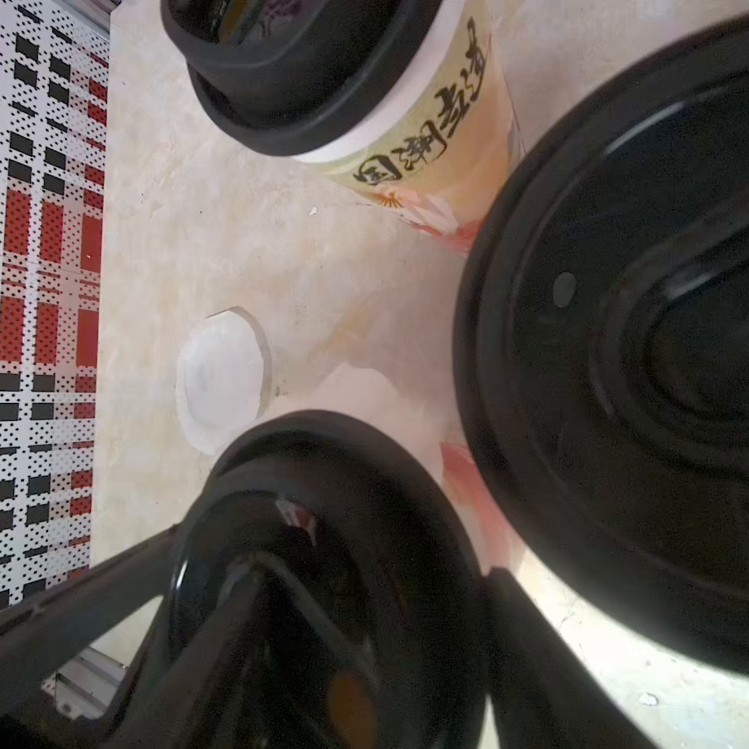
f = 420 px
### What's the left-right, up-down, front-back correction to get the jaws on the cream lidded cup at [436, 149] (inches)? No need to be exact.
Right by 1 inch; up by 3 inches; forward by 4 inches.

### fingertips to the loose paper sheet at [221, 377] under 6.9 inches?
No.

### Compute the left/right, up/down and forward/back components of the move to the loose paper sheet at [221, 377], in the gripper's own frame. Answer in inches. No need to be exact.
The hand-frame displacement from the fingertips to the loose paper sheet at [221, 377] is 5 inches left, 3 inches down and 10 inches forward.

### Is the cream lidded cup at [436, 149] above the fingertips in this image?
Yes.

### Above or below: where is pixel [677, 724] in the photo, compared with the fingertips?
In the photo, pixel [677, 724] is below the fingertips.

